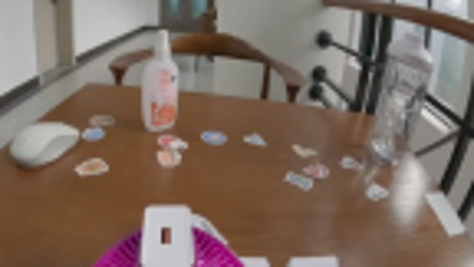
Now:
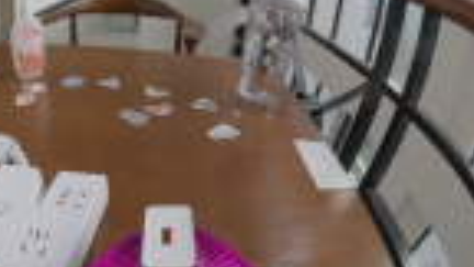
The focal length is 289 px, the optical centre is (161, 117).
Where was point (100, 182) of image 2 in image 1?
[334, 264]
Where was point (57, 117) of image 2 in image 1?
[221, 182]
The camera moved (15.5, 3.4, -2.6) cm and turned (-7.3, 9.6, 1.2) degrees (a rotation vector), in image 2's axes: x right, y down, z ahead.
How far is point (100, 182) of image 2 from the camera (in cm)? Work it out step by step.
In image 1: (334, 264)
Lens distortion: too large to triangulate
Depth by eye ≈ 23.0 cm
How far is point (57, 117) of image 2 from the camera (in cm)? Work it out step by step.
In image 1: (221, 182)
Lens distortion: too large to triangulate
Depth by eye ≈ 37.3 cm
